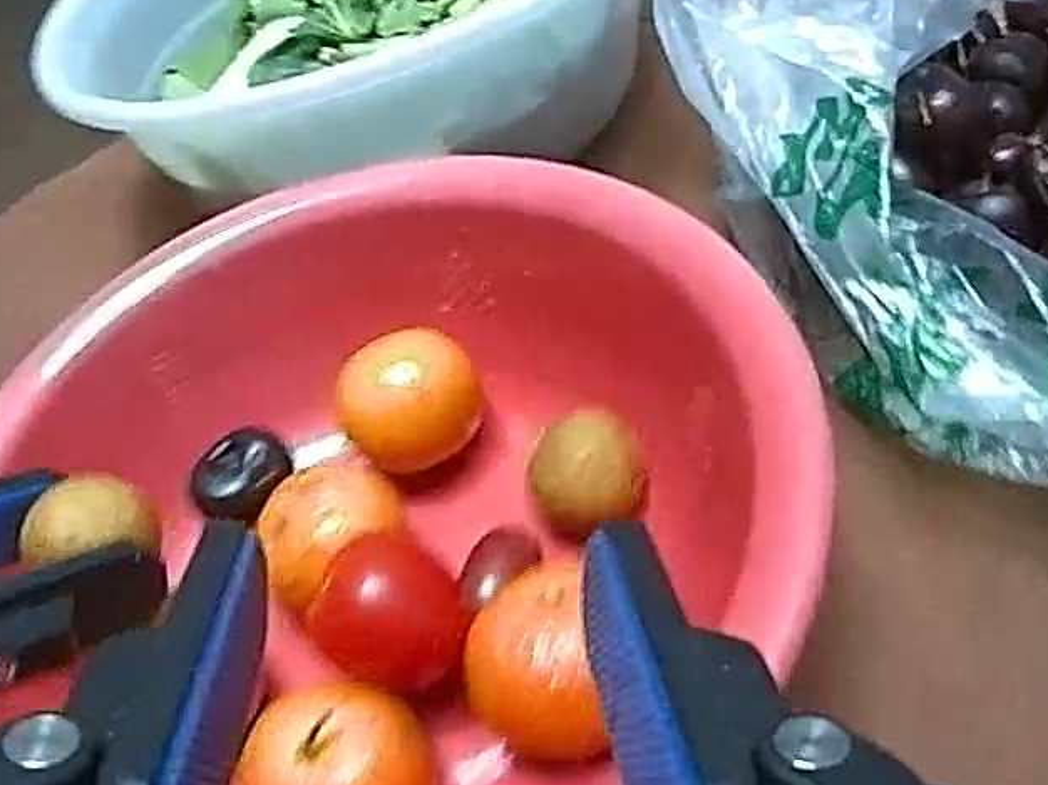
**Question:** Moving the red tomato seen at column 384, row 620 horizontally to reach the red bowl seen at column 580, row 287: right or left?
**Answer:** right

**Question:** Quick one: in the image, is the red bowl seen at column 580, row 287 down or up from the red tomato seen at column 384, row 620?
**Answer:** up

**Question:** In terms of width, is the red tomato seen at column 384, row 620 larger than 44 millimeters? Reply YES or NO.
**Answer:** NO

